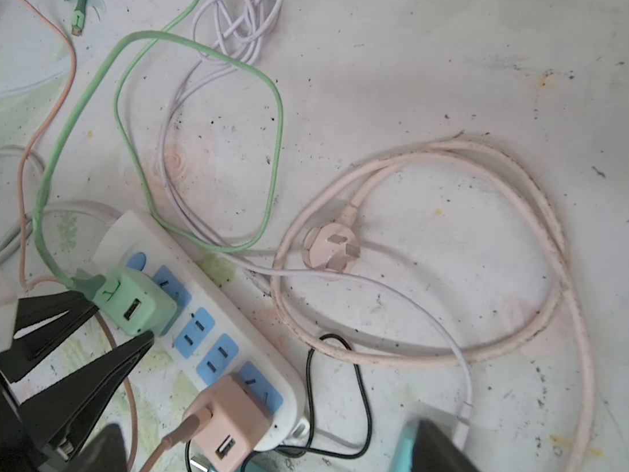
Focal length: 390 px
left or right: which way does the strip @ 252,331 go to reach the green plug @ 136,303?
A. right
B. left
B. left
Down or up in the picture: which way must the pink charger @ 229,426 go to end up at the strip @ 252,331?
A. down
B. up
B. up
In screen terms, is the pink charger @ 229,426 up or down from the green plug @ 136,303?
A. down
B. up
A. down
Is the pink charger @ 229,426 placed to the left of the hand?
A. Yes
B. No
A. Yes
